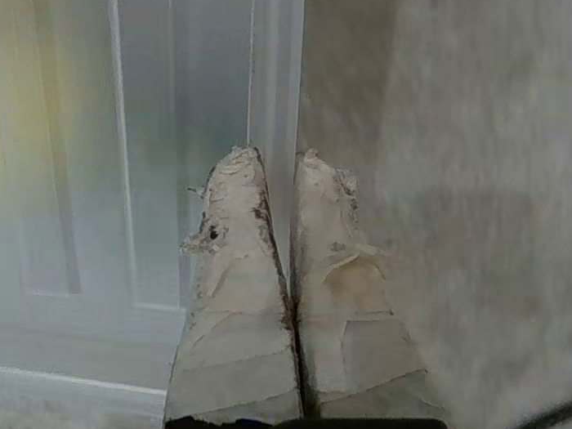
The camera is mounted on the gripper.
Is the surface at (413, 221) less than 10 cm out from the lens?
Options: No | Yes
No
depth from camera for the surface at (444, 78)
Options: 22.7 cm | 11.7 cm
22.7 cm
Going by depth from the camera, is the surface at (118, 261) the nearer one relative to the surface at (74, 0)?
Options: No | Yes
No
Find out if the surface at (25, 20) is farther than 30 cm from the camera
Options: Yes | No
No
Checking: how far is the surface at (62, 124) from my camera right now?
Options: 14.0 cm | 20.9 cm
20.9 cm
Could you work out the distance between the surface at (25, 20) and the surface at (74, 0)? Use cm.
2.1 cm
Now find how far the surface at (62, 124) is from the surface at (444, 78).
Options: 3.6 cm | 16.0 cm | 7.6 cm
16.0 cm
